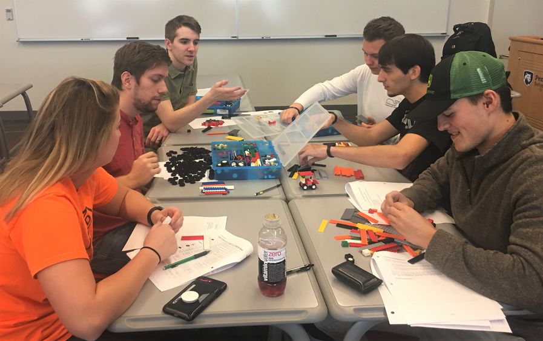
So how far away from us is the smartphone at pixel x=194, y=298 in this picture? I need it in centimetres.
The depth is 137.8 cm.

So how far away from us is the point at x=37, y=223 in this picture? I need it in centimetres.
The depth is 131.9 cm.

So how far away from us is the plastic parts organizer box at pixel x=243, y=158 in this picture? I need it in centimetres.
The depth is 210.5 cm.

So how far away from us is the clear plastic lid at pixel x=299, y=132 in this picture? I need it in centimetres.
The depth is 226.4 cm.

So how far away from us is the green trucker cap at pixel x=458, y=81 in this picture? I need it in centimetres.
The depth is 150.0 cm.

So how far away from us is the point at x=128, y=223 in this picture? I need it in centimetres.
The depth is 174.9 cm.

